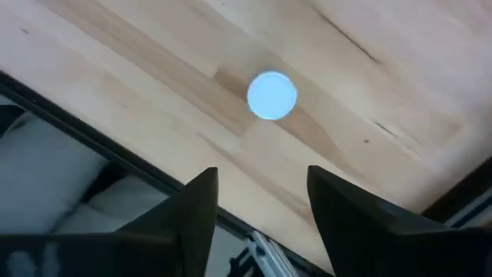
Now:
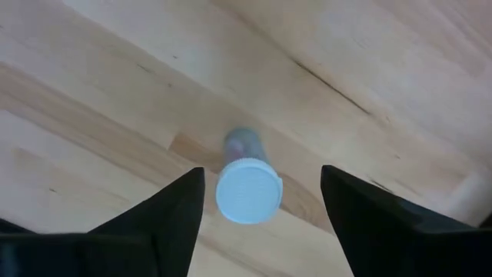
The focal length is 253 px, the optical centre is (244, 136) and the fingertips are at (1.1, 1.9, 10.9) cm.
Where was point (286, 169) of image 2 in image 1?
[302, 103]
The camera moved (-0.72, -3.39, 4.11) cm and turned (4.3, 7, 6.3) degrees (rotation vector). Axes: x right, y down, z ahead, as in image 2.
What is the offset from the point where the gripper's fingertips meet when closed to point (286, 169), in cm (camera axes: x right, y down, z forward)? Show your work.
Match in image 1: (302, 103)
Lens distortion: small
Without the rotation = (302, 103) rotated by (-4.3, -7, -6.3) degrees = (267, 118)
Parallax in y = 118 - 169 = -51 px
Pixels from centre = 118 - 136 = -18 px
Depth = (focal length * move down - pixels from centre * move ahead) / parallax = (253 * (-3.39) - (-18) * 4.11) / (-51) = (-857.67 - (-73.98)) / (-51) = -783.69 / (-51) = 15.4 cm
Right of the camera = (x - centre x) * depth / focal length = (286 - 244) * 15.4 / 253 = 2.6 cm
Down from the camera = (y - centre y) * depth / focal length = (169 - 136) * 15.4 / 253 = 2.0 cm
Offset = (right, down, depth) - fingertips = (2.6, 2.0, 15.4) - (1.1, 1.9, 10.9) = (1.5, 0.1, 4.5) cm
If I closed now, would that point be between the fingertips? no
